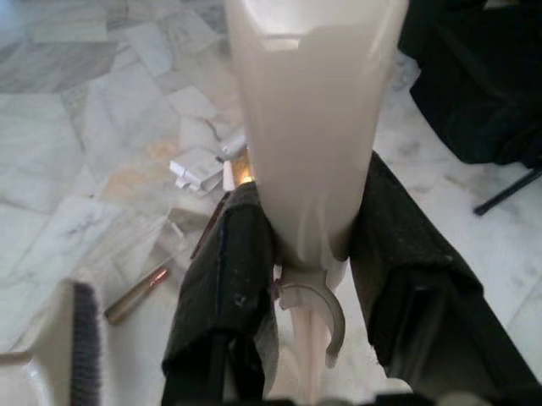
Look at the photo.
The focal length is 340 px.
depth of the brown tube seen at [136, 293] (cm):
79.9
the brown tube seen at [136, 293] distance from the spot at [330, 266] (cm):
81.8
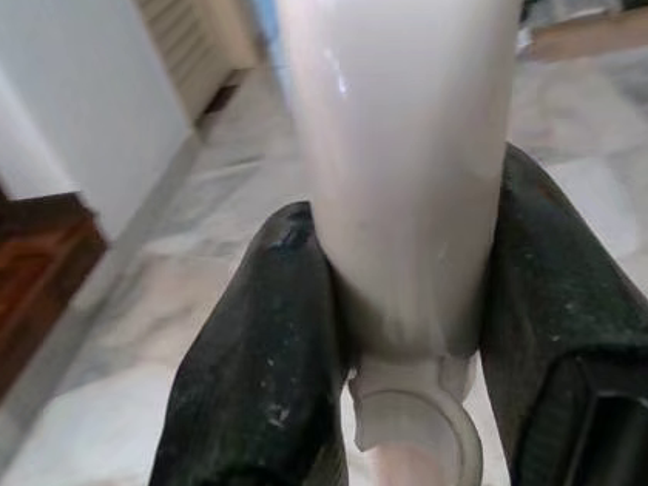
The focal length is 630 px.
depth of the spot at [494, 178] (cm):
6.6
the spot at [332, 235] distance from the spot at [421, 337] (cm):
1.6
